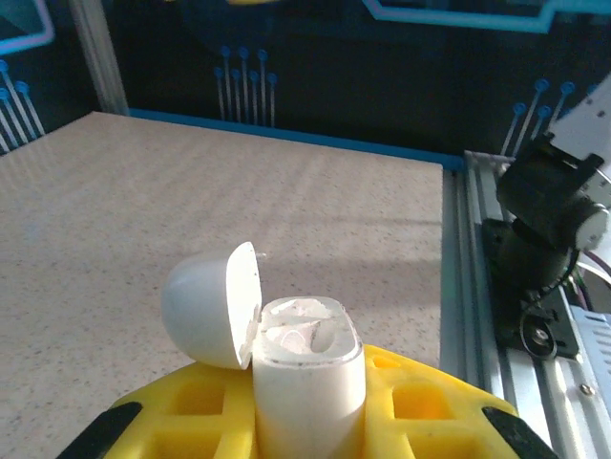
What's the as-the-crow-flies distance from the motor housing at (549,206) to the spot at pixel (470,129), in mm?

367 mm

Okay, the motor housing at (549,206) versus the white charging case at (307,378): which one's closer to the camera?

the white charging case

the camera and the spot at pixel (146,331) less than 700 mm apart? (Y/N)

Y

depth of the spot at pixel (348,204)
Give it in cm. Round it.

52 cm

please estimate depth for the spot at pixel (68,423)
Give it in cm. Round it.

28 cm

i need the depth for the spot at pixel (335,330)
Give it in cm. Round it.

7 cm

